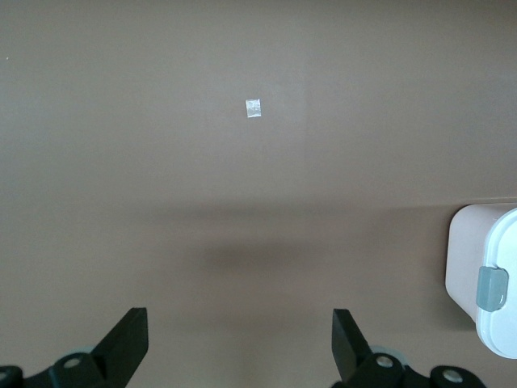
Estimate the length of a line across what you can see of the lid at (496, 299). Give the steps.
Real size ~ 20.0 cm
Endpoints: (496, 222), (496, 352)
Apparent size = 352 - 222 = 130 px
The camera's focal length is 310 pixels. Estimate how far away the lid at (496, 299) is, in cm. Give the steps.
Depth = focal length * real size / apparent size = 310 * 20.0 / 130 = 47.7 cm
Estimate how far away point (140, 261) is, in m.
0.592
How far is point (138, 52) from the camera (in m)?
0.529
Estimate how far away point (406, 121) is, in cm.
55.5
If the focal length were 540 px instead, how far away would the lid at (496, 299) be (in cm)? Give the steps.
Depth = focal length * real size / apparent size = 540 * 20.0 / 130 = 83.1 cm
